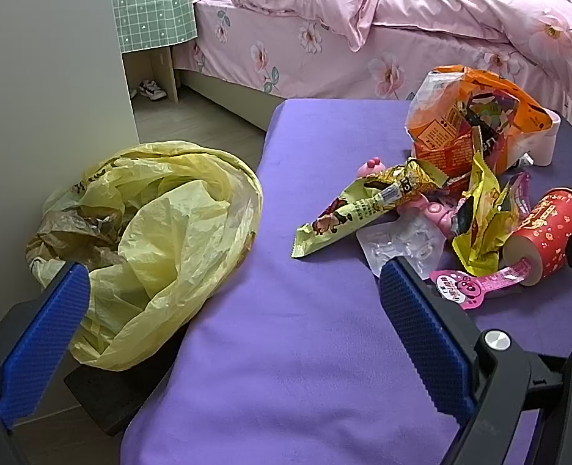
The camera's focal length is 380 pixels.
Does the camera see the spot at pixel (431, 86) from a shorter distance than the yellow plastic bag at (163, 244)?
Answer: No
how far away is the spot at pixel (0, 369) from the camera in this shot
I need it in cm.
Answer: About 6.0 centimetres.
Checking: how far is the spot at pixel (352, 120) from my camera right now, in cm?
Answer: The spot at pixel (352, 120) sits about 55.5 centimetres away.
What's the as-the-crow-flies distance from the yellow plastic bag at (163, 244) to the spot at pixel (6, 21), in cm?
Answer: approx 29.3 centimetres
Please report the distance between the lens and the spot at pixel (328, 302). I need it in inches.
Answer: Looks like 12.1 inches.
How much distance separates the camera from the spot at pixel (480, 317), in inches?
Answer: That's 10.9 inches.
